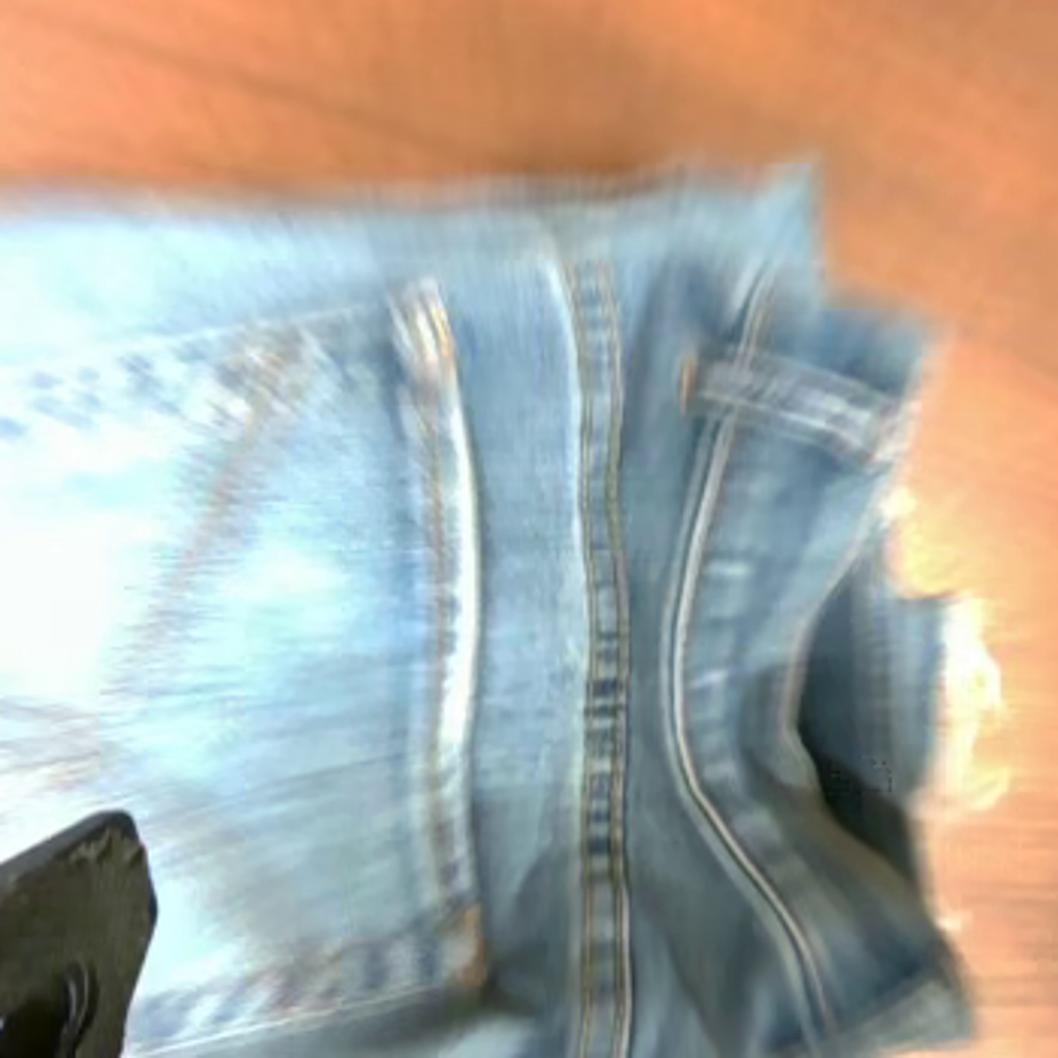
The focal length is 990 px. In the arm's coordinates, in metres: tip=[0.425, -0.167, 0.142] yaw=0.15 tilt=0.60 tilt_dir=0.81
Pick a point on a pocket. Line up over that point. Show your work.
Pocket: at (131, 545)
Going straight down, the gripper lands at: (319, 595)
Error right in the picture: about -0.039 m
Error up in the picture: about 0.014 m
Picture right, in the arm's axes = (cos(yaw), sin(yaw)) = (cos(0.15), sin(0.15)) = (0.989, 0.149)
Picture up, in the arm's axes = (-sin(yaw), cos(yaw)) = (-0.149, 0.989)
Move = error right * picture right + error up * picture up = -0.039 * (0.989, 0.149) + 0.014 * (-0.149, 0.989) = (-0.041, 0.008) m
Target = tip + move = (0.425, -0.167) + (-0.041, 0.008) = (0.384, -0.159) m
Length of the move = sqrt((-0.041)^2 + 0.008^2) = 0.042 m
Lined up before moving (within 0.02 m)? 0.042 >= 0.02, so no
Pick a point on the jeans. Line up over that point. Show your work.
Jeans: at (324, 518)
Going straight down, the gripper lands at: (319, 595)
Error right in the picture: about 0.002 m
Error up in the picture: about 0.018 m
Picture right, in the arm's axes = (cos(yaw), sin(yaw)) = (cos(0.15), sin(0.15)) = (0.989, 0.149)
Picture up, in the arm's axes = (-sin(yaw), cos(yaw)) = (-0.149, 0.989)
Move = error right * picture right + error up * picture up = 0.002 * (0.989, 0.149) + 0.018 * (-0.149, 0.989) = (-0.001, 0.018) m
Target = tip + move = (0.425, -0.167) + (-0.001, 0.018) = (0.424, -0.149) m
Length of the move = sqrt((-0.001)^2 + 0.018^2) = 0.018 m
Lined up before moving (within 0.02 m)? 0.018 < 0.02, so yes
